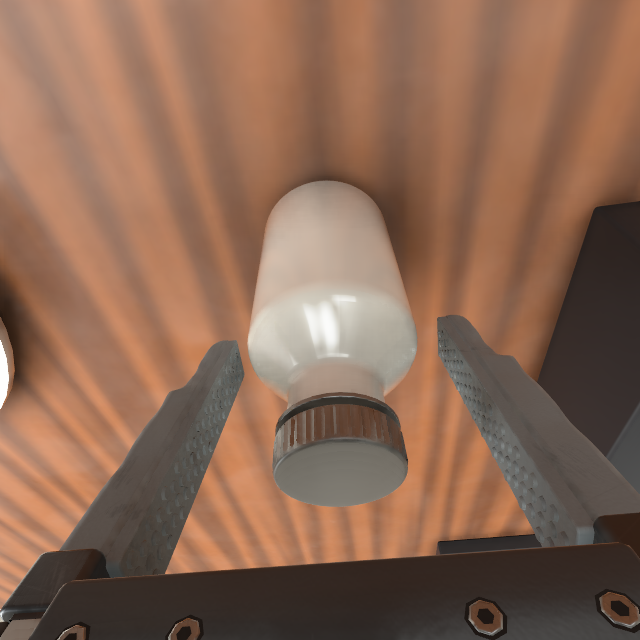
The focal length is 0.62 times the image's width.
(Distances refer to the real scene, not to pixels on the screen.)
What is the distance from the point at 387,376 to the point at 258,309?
0.044m

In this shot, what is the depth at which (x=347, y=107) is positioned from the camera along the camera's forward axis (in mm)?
156

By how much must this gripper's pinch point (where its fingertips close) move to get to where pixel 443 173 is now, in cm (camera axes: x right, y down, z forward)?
(4.5, -7.3, 0.6)

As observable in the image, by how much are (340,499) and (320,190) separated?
11.4cm

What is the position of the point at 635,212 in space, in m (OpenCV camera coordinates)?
(0.136, -0.046, 0.176)

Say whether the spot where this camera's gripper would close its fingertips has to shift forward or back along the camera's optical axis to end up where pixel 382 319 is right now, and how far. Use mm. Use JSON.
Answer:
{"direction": "back", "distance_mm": 50}

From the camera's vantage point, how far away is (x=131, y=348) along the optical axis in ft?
0.781

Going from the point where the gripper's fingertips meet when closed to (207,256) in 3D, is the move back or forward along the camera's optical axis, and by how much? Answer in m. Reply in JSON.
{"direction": "forward", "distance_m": 0.030}

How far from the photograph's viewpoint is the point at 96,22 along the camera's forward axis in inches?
5.40

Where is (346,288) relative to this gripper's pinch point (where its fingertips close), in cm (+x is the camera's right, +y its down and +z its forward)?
(0.0, -2.0, -5.2)

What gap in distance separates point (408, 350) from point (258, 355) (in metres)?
0.046

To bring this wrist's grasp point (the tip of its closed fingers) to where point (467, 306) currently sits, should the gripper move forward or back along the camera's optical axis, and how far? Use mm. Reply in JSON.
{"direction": "forward", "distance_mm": 55}

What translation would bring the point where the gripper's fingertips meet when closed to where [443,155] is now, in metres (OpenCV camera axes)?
(0.044, -0.079, 0.001)

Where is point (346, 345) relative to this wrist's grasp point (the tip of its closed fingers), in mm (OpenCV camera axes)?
(0, -4, -54)

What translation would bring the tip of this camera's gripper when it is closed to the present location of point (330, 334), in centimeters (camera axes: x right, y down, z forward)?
(-0.4, -0.7, -5.4)

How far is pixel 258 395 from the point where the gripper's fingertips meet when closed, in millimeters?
119

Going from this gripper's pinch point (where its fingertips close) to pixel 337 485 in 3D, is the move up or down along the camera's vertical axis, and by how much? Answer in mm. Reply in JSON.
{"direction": "down", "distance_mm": 31}

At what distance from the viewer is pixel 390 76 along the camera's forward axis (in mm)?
149

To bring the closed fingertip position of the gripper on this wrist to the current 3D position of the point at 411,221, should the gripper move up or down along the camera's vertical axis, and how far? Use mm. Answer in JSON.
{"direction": "up", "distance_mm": 56}

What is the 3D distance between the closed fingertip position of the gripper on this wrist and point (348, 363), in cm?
5.6
